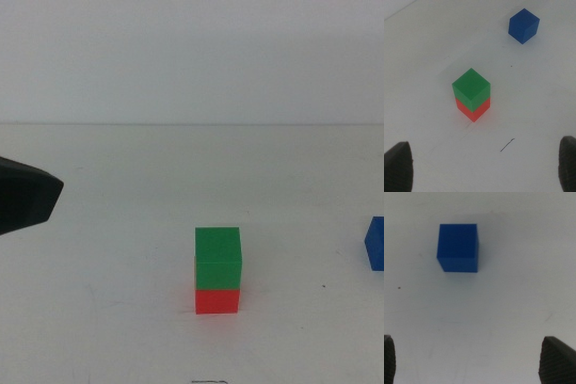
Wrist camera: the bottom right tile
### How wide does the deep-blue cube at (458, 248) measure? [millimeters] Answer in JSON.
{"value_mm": 54}

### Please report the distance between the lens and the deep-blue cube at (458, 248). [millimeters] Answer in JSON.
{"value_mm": 316}

